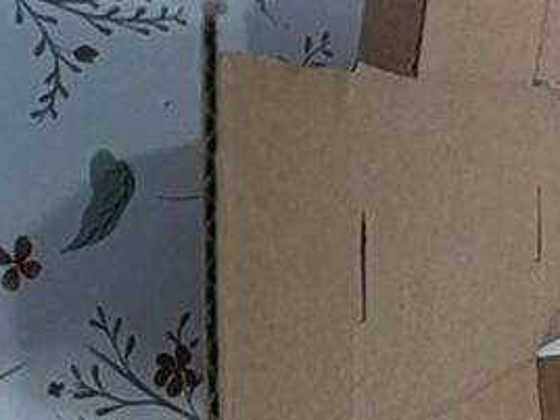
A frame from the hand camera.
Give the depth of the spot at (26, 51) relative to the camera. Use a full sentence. The camera sees the spot at (26, 51) at a depth of 6.7 in.
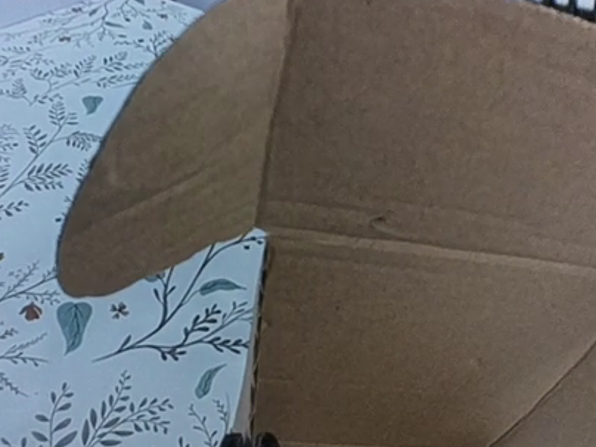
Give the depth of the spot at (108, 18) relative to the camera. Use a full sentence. The camera sees the spot at (108, 18) at a depth of 21.2 in.
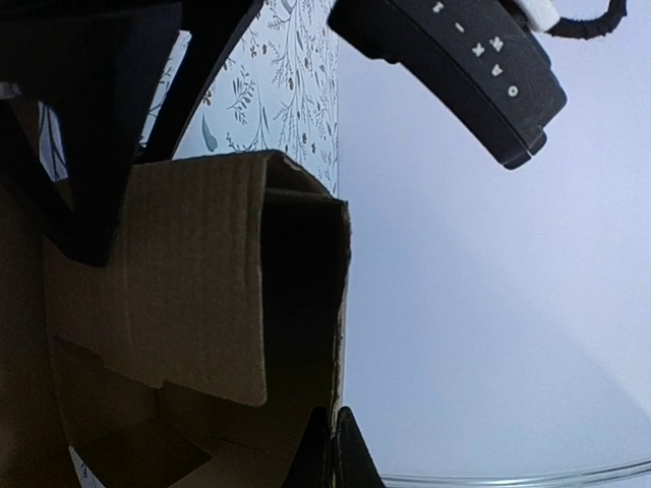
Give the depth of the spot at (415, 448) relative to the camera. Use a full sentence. The camera sees the spot at (415, 448) at a depth of 24.1 in.
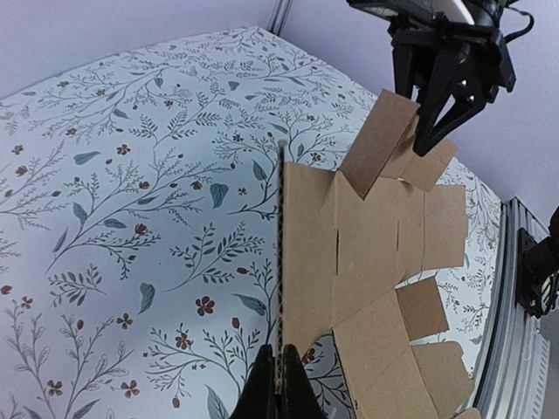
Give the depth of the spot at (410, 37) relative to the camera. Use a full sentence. The camera sees the spot at (410, 37) at a depth of 7.4 in.
